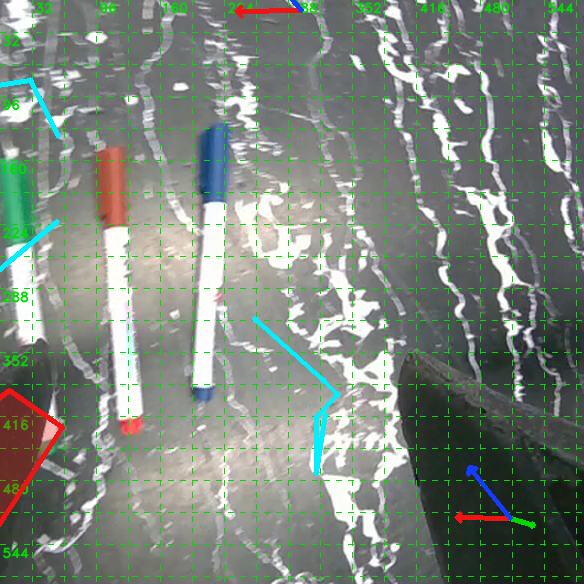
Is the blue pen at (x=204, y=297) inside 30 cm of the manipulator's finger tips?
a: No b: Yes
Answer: b
